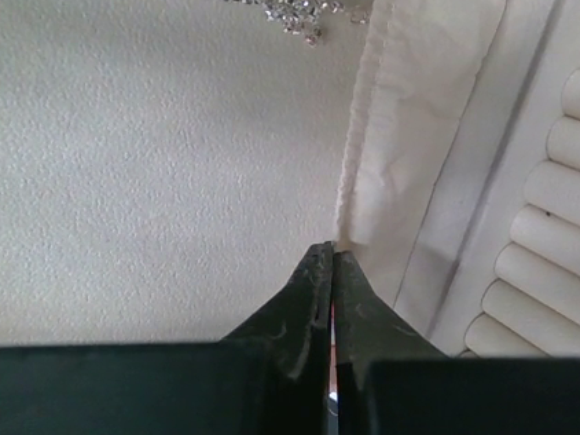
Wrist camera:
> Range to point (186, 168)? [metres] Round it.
It's about 0.14 metres away.
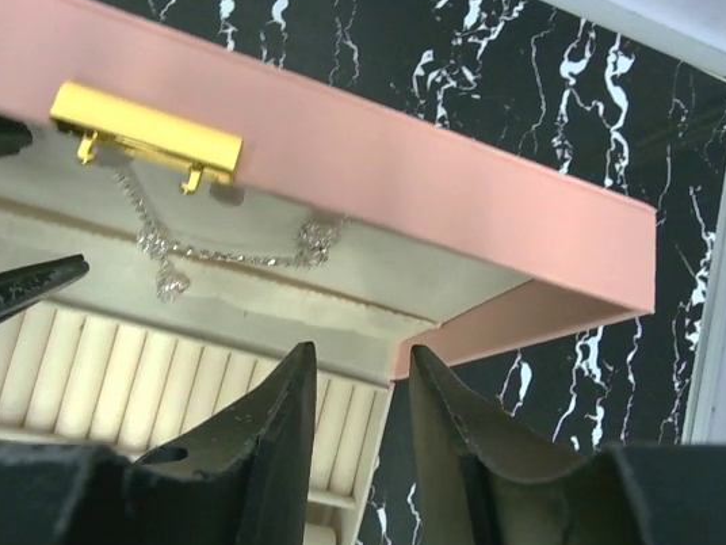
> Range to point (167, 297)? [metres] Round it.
It's about 0.24 metres away.
